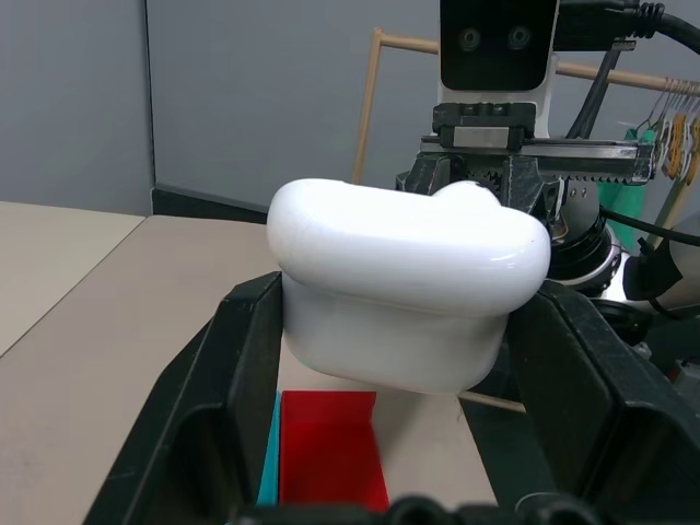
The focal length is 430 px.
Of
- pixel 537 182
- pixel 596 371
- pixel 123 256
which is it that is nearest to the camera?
pixel 596 371

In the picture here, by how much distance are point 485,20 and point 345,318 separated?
126mm

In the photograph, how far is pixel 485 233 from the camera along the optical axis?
0.244 feet

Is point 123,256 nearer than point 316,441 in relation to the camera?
No

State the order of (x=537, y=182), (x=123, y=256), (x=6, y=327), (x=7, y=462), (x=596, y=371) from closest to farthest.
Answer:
(x=596, y=371) < (x=537, y=182) < (x=7, y=462) < (x=6, y=327) < (x=123, y=256)

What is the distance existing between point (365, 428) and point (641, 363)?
0.289 m

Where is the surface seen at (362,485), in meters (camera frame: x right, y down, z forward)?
(0.009, 0.147, 0.282)

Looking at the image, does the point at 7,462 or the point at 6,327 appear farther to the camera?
the point at 6,327

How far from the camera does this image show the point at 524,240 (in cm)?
7.5

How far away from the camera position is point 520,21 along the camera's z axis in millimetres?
149

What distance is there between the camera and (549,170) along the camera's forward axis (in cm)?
16.2

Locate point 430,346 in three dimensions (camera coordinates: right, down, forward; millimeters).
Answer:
(17, 18, 92)

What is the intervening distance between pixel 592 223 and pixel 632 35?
0.144m

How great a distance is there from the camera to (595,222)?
274 millimetres

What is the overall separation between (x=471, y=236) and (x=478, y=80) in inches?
4.42

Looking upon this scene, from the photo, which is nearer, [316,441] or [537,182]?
[537,182]

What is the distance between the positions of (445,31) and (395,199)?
0.372ft

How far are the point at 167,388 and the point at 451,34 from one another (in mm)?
156

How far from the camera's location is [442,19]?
0.522 ft

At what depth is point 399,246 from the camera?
0.075 metres

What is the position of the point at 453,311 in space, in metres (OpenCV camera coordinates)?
(0.019, 0.009, 0.078)

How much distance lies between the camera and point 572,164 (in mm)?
158

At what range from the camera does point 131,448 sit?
0.059 meters
